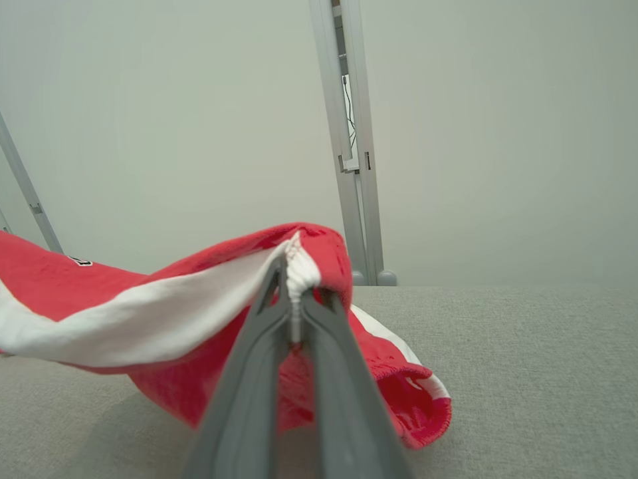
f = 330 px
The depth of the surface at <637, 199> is 56 cm.
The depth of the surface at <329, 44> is 59 cm.
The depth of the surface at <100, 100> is 75 cm.
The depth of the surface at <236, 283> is 12 cm.
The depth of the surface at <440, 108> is 59 cm.
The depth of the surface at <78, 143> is 82 cm.
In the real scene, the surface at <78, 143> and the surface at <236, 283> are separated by 98 cm, point to point.
